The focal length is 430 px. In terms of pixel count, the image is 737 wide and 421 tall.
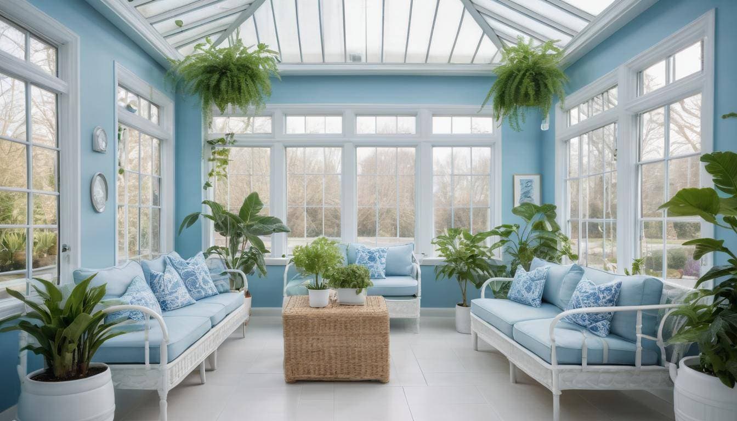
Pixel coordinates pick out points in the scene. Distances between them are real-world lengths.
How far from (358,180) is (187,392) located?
3.33 metres

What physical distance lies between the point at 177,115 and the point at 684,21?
5322 millimetres

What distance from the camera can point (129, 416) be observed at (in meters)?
2.90

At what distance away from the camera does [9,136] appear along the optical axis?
2.92m

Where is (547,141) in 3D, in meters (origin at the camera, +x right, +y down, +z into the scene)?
(2.27, -0.87, 5.51)

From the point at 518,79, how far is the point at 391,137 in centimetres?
192

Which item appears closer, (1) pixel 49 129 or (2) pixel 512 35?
(1) pixel 49 129

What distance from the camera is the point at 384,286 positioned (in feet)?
16.3

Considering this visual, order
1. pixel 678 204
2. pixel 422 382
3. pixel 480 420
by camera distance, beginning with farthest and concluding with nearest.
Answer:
1. pixel 422 382
2. pixel 480 420
3. pixel 678 204

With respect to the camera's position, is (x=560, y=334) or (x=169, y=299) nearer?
(x=560, y=334)

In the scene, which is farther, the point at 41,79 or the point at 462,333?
the point at 462,333

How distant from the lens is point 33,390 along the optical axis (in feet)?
7.33

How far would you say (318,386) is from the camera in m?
3.41

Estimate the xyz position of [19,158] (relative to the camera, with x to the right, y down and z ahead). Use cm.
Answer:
(-242, -36, 301)

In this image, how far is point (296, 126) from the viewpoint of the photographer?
5.77 meters

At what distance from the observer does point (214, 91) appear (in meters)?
4.30

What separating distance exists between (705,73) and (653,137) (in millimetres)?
776

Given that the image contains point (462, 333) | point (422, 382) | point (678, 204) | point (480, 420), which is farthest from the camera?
point (462, 333)

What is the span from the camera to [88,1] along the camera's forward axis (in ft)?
11.7

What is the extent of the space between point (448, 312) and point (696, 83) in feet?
12.0

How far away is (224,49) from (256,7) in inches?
40.5

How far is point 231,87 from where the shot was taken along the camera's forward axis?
4266 mm

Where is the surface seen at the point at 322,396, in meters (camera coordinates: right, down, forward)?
(-0.34, 1.38, 3.22)
